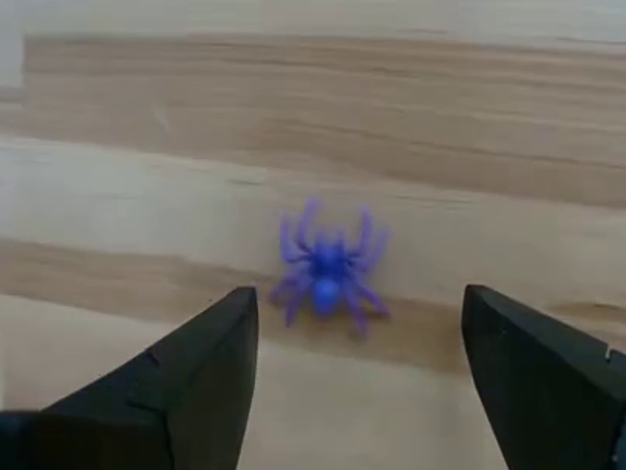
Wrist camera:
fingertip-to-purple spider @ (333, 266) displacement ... Left 7 mm; up 2 mm; forward 15 mm
